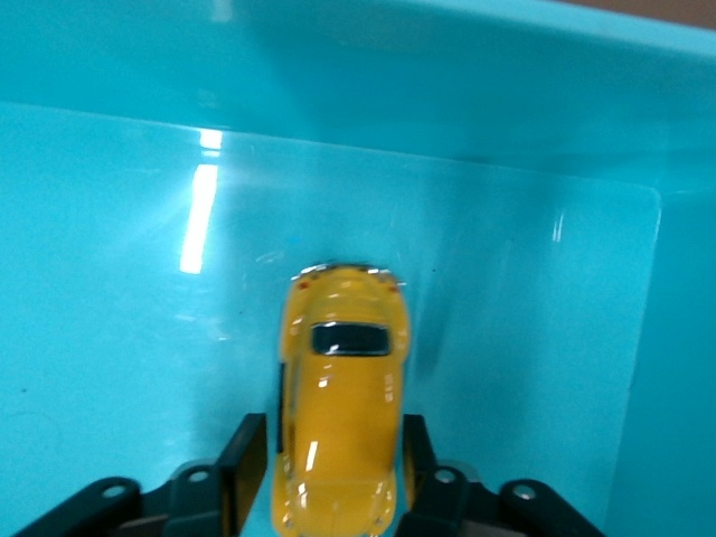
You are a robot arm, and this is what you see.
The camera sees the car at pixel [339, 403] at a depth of 0.14m.
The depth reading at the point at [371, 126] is 0.14m.
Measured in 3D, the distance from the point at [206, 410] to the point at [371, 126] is 0.12m.
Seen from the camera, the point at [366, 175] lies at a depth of 0.17m.
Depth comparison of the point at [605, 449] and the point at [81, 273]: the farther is the point at [605, 449].
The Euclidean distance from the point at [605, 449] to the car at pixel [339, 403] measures 0.14m.
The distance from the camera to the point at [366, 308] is 0.15m.
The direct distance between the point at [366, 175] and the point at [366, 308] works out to 0.05m.
